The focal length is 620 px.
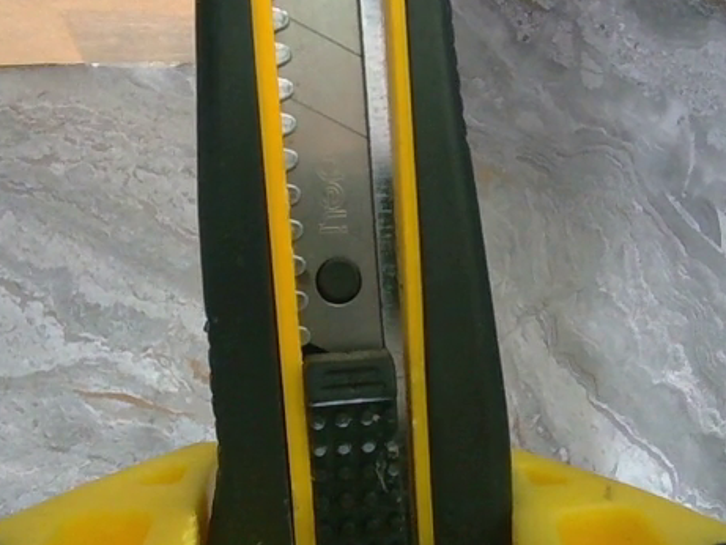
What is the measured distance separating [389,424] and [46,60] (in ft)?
0.646

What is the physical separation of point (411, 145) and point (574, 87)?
22.3 centimetres

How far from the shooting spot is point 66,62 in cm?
21.2

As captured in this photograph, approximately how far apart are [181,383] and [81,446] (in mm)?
41

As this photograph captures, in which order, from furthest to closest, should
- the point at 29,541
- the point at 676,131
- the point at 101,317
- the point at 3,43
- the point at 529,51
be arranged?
the point at 676,131 → the point at 529,51 → the point at 101,317 → the point at 3,43 → the point at 29,541

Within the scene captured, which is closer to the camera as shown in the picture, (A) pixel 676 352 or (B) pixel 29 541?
(B) pixel 29 541

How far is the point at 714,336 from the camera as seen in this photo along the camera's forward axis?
289 millimetres

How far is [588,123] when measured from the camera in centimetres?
27.0

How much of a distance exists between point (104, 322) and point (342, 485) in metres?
0.169

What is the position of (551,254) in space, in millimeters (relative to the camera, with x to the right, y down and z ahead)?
(81, -8, 267)

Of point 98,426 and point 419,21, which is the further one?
point 98,426

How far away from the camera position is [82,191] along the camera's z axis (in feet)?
0.710

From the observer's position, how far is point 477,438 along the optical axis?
0.244ft

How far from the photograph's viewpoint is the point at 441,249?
7.3 centimetres

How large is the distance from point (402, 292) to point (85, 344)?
17.7 cm

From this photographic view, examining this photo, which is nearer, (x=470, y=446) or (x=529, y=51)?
(x=470, y=446)

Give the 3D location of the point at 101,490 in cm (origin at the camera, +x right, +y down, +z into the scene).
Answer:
(-3.3, 2.7, 7.7)

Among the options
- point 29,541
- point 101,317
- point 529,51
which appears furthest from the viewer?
point 529,51

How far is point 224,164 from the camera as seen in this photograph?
0.071 meters

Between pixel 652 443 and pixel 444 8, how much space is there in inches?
10.39

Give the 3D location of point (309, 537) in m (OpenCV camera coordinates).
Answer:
(-0.006, 0.032, 0.075)

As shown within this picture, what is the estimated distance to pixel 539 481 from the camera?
8.2 centimetres

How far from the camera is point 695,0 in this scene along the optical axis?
0.284m
